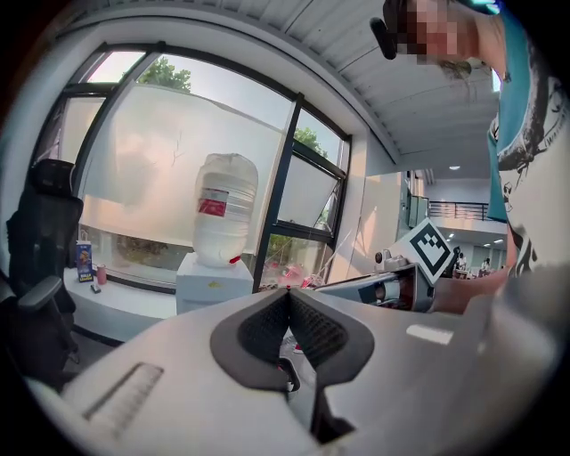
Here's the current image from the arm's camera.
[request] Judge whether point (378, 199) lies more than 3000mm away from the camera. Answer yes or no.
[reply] no
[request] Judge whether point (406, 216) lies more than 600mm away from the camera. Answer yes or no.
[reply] yes
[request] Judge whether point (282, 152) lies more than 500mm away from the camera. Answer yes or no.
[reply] yes
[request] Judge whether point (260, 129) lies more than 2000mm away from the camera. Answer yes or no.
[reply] no
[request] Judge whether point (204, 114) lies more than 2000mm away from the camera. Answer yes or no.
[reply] no
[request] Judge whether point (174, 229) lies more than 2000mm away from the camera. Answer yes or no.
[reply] no
